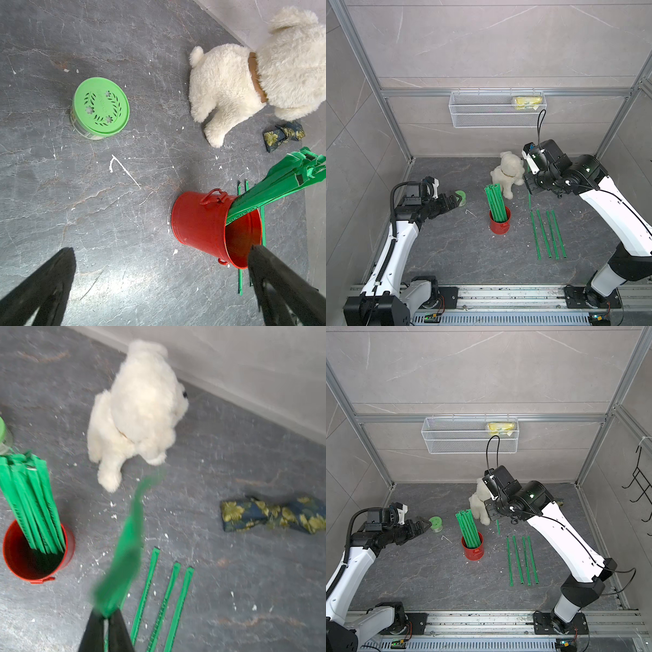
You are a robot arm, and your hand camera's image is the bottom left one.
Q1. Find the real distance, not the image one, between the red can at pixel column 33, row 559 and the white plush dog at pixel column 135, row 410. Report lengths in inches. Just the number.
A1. 11.4

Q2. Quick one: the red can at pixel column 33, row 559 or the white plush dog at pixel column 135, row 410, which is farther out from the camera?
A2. red can

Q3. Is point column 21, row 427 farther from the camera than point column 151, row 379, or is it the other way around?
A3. point column 21, row 427

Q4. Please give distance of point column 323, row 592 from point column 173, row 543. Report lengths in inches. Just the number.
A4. 12.3

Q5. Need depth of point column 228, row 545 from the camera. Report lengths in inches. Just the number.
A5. 19.2

